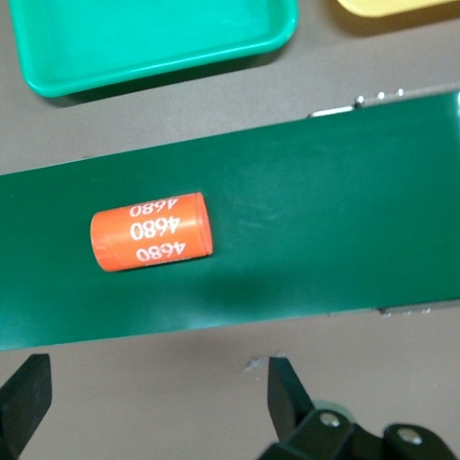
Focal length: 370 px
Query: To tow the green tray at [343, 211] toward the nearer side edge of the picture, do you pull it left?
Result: no
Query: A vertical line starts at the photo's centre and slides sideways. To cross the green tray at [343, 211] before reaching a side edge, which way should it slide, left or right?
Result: right
